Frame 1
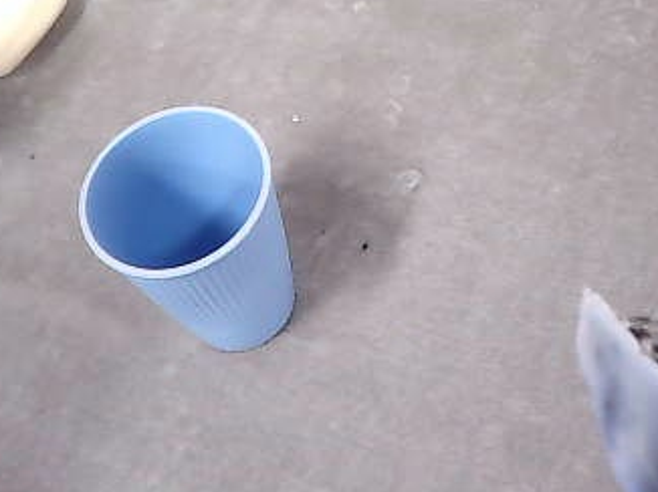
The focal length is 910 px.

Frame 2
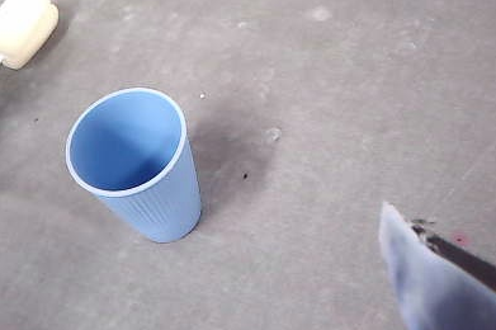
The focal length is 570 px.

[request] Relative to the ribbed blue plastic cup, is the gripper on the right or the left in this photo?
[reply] Right.
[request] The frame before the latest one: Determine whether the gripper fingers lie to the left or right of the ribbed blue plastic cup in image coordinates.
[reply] Right.
